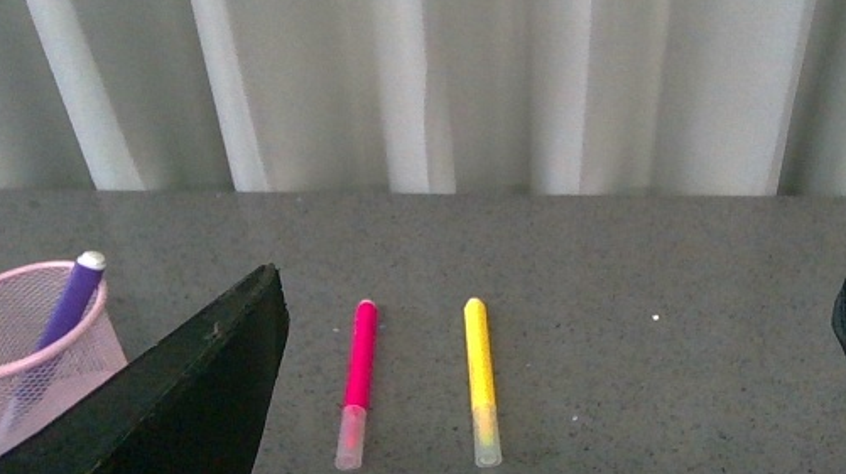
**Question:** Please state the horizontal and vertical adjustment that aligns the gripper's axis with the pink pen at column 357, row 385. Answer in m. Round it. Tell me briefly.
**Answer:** It's 0.10 m left and 0.28 m down.

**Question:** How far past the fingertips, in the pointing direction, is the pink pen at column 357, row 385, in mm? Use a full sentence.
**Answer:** In the gripper's forward direction, the gap from the tips to the pink pen at column 357, row 385 measures 217 mm.

